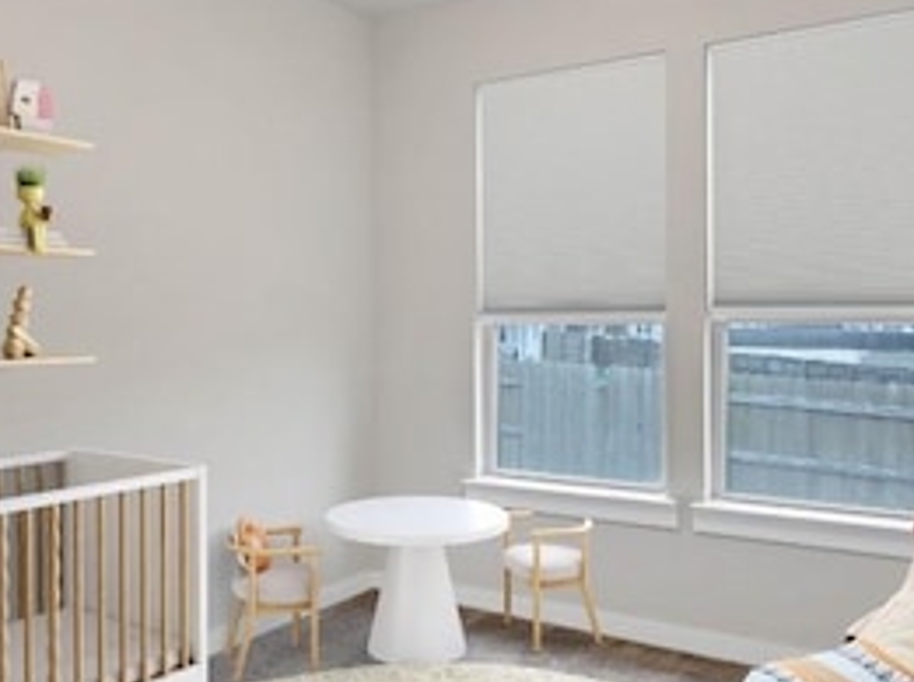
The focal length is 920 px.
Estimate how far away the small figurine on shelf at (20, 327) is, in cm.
271.1
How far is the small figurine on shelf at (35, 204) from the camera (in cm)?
267.2
